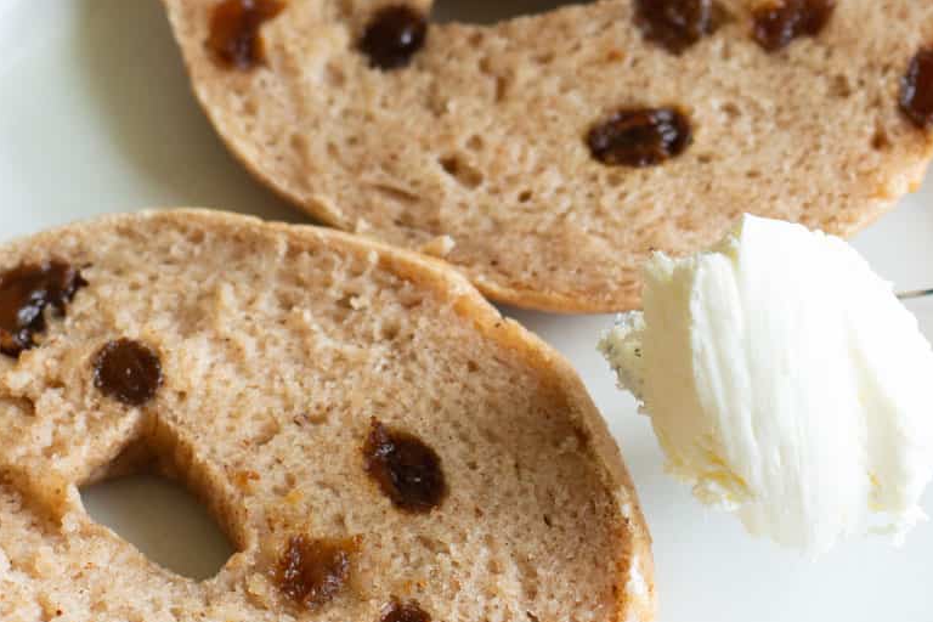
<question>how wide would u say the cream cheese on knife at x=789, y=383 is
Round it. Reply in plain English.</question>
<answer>Edge to edge, the cream cheese on knife at x=789, y=383 spans 4 cm.</answer>
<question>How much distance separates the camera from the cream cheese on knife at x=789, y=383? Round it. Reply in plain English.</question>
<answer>In this image, the depth of the cream cheese on knife at x=789, y=383 is roughly 34 cm.</answer>
